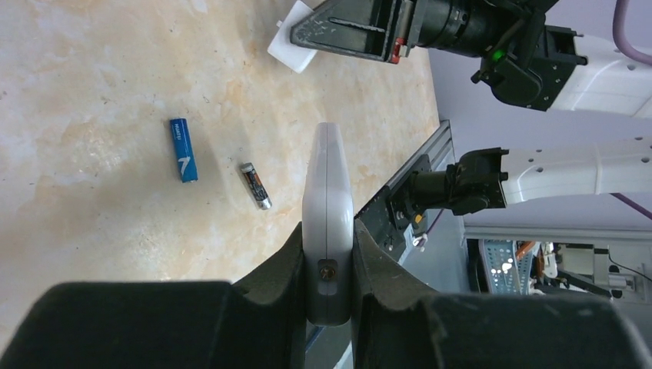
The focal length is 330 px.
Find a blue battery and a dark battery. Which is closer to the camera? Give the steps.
Blue battery: at (186, 163), depth ≈ 22.0 cm
Dark battery: at (261, 197), depth ≈ 27.7 cm
Depths: 22.0 < 27.7
Answer: blue battery
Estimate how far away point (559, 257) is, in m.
1.265
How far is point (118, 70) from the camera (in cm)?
19.5
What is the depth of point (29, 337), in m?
0.030
